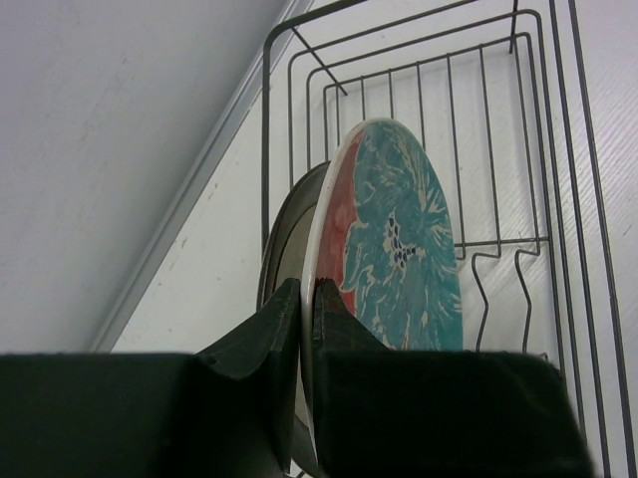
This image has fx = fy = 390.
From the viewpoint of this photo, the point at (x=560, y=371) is 32.6 centimeters away.
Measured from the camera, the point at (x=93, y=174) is 48.1 centimeters away.
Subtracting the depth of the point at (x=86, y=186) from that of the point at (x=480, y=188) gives -11.4 centimeters.
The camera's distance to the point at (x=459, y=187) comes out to 37.6 centimeters.
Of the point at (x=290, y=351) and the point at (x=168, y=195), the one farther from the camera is the point at (x=168, y=195).
